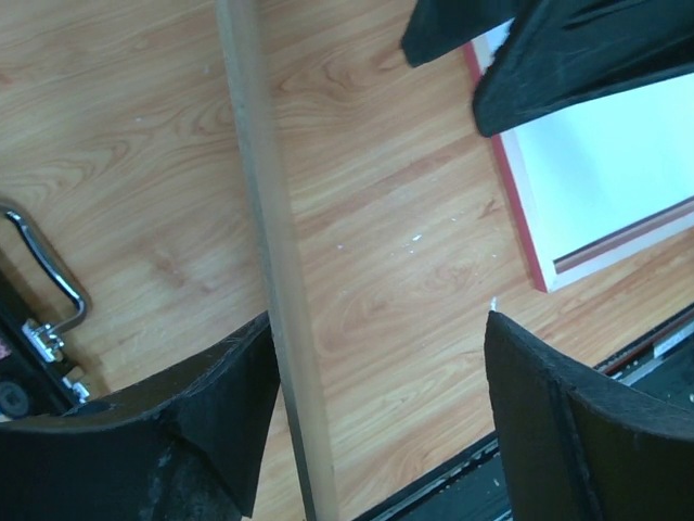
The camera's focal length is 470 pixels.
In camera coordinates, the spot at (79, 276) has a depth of 37.7 cm.
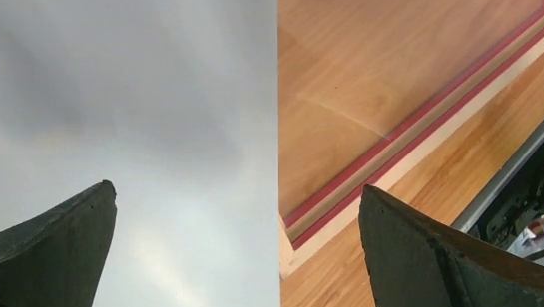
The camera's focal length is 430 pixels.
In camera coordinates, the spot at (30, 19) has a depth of 15.2 cm.
